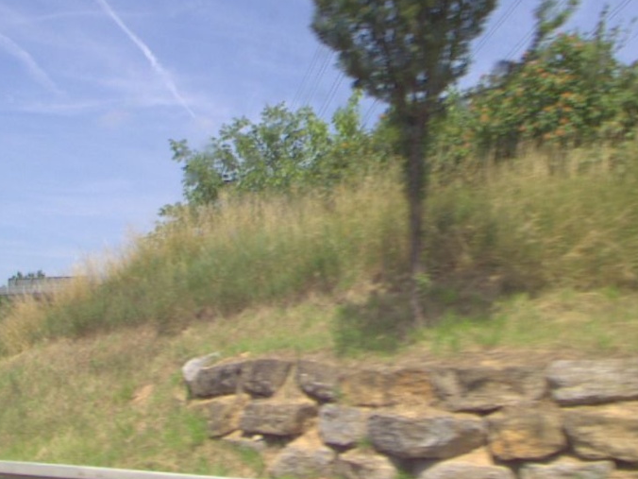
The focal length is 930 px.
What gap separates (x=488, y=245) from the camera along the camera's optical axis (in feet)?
36.6

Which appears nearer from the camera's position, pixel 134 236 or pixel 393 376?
pixel 393 376

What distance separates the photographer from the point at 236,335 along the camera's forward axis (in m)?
12.5

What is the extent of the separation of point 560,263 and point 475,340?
1830 mm

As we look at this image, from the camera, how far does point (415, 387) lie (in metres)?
8.39

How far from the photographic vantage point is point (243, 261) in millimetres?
14551

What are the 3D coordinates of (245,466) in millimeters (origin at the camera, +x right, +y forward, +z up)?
(-775, 9641, -2304)

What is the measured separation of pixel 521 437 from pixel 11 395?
1038 centimetres

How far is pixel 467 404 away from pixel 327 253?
16.4 ft

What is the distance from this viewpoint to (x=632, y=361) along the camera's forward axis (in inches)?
299

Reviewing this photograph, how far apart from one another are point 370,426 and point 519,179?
4568mm

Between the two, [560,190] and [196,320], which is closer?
[560,190]

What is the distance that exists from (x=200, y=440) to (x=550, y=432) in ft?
14.2

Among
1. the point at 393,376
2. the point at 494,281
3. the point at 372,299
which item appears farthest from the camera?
the point at 372,299

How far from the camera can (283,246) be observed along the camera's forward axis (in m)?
14.1

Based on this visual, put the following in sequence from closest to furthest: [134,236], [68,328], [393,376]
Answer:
[393,376] < [68,328] < [134,236]

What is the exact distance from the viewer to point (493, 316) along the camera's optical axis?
9970 mm

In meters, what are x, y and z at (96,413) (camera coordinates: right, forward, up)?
(-3.16, 12.94, -2.36)

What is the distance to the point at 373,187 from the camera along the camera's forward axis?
1319 cm

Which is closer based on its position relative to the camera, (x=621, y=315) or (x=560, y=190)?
(x=621, y=315)

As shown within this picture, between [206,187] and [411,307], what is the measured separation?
50.3 feet

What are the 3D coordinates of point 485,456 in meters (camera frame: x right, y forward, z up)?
(1.45, 7.90, -1.80)

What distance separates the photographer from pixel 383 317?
1068 cm
